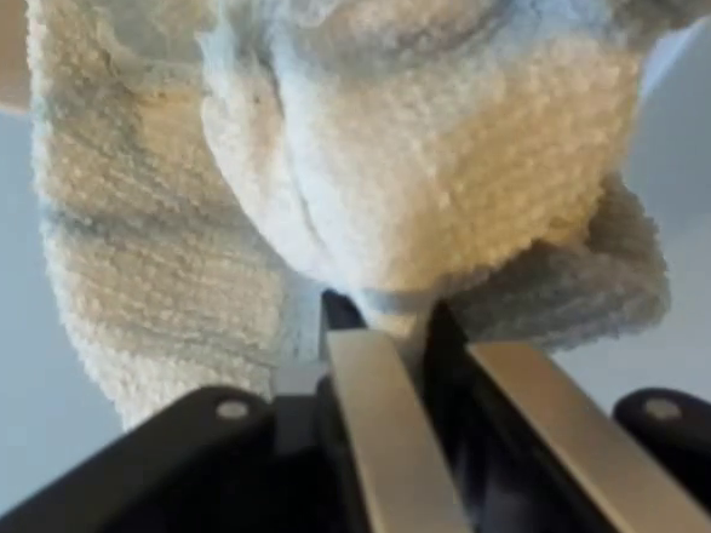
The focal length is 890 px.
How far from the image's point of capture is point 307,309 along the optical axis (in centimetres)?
16.9

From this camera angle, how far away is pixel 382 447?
10.6 centimetres

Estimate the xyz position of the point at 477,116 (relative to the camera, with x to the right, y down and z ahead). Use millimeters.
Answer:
(19, -23, 142)

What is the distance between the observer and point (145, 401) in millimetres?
165

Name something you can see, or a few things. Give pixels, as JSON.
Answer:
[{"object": "towel", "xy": [414, 138]}]

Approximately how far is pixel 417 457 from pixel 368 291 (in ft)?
0.147

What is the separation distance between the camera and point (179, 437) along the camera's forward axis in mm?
109

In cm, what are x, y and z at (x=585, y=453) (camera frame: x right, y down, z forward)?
(2.6, 2.2, 11.0)

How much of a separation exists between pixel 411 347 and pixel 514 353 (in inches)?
0.82

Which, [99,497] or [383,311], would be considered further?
[383,311]

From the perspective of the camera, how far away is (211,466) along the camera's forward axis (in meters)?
0.107

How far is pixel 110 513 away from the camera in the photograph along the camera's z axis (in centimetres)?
9.4

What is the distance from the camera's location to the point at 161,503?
0.099 m

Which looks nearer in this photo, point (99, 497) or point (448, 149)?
point (99, 497)

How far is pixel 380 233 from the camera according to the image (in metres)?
0.141

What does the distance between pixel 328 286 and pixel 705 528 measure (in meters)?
0.080
